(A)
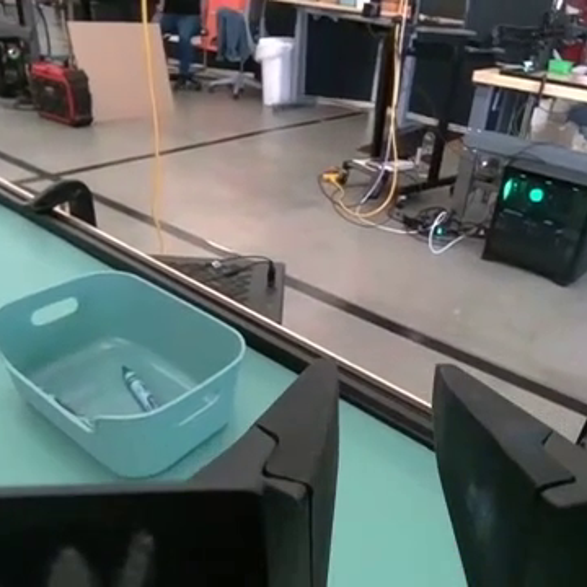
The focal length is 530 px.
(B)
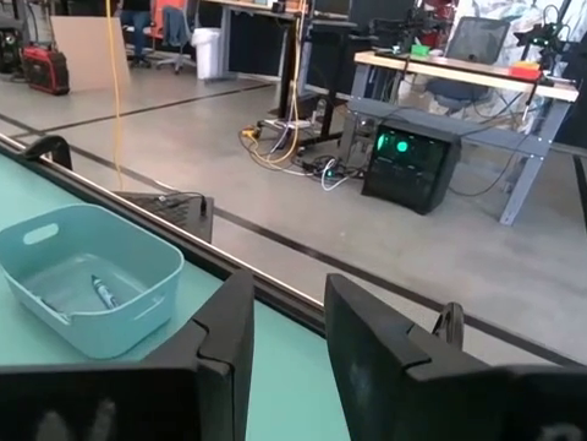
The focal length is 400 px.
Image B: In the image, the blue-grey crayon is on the left.
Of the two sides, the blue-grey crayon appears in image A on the left.
